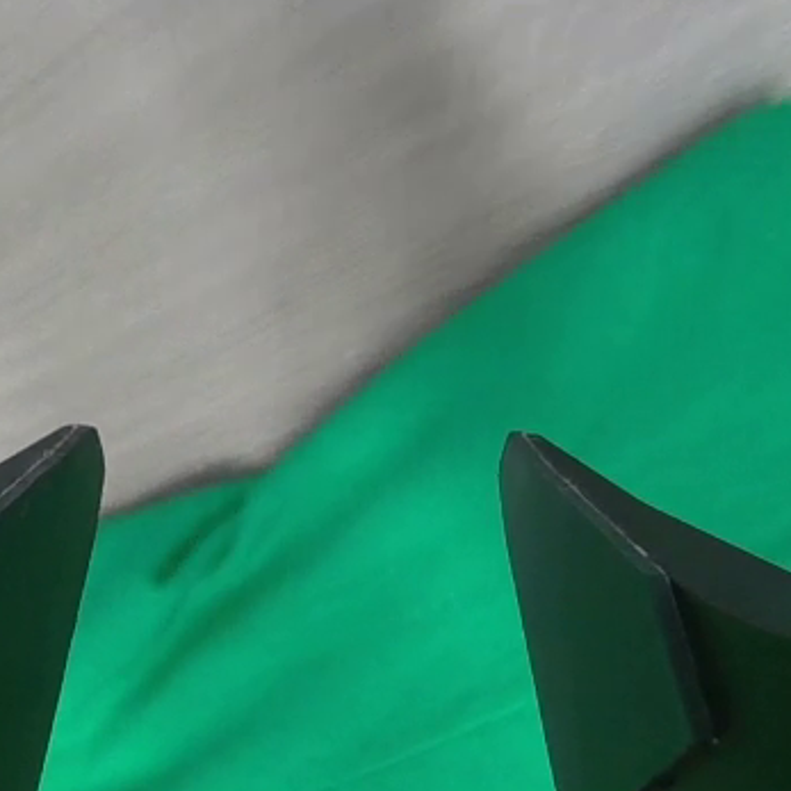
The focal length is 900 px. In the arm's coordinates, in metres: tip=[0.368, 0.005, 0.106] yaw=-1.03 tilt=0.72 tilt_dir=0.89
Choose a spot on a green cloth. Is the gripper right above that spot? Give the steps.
Green cloth: at (457, 564)
Spot straight below the gripper: (396, 351)
Gap right in the picture ≈ 0.017 m
Gap up in the picture ≈ -0.058 m
Picture right, in the arm's axes = (cos(yaw), sin(yaw)) = (cos(-1.03), sin(-1.03)) = (0.515, -0.857)
Picture up, in the arm's axes = (-sin(yaw), cos(yaw)) = (0.857, 0.515)
Move = gap right × picture right + gap up × picture up = 0.017 × (0.515, -0.857) + (-0.058) × (0.857, 0.515) = (-0.041, -0.044) m
Goal = tip + move = (0.368, 0.005) + (-0.041, -0.044) = (0.327, -0.039) m
Length of the move = √((-0.041)² + (-0.044)²) = 0.060 m
Lined up (within 0.02 m)? 0.060 ≥ 0.02, so no
